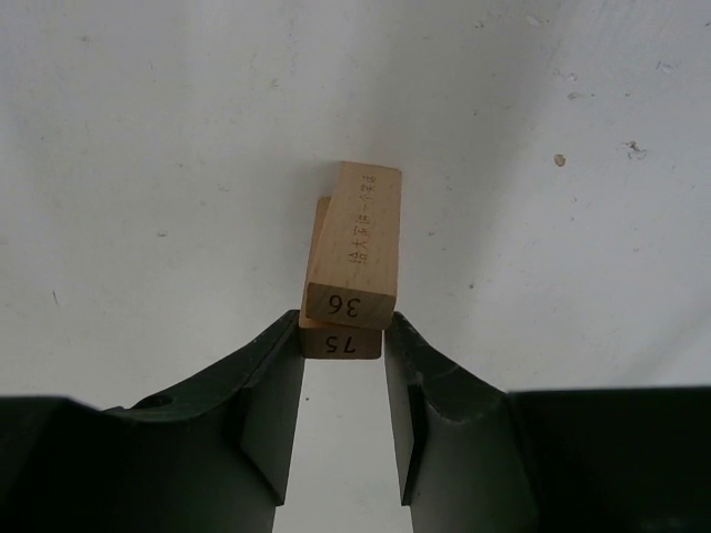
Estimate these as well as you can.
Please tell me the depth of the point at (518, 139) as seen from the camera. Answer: 6.4 inches
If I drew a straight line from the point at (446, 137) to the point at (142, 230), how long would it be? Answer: 5.5 inches
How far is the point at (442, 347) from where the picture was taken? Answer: 9.4 inches
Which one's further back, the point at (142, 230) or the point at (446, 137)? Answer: the point at (142, 230)
